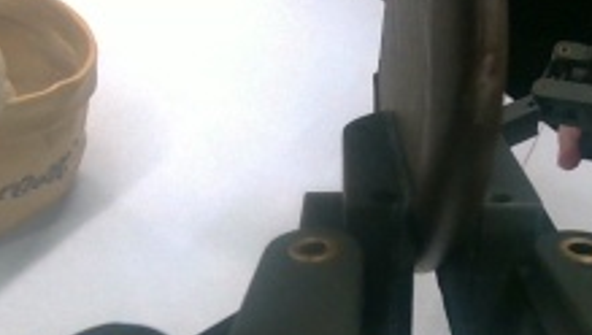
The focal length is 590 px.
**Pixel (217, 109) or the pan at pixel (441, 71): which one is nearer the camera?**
pan at pixel (441, 71)

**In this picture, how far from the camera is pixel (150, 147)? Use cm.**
32.8

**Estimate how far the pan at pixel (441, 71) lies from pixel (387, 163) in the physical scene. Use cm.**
3.0

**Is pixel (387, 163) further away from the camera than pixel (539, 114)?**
No.

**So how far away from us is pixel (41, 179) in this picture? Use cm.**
25.2

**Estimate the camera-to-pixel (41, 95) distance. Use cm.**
22.2

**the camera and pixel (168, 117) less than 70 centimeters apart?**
Yes.

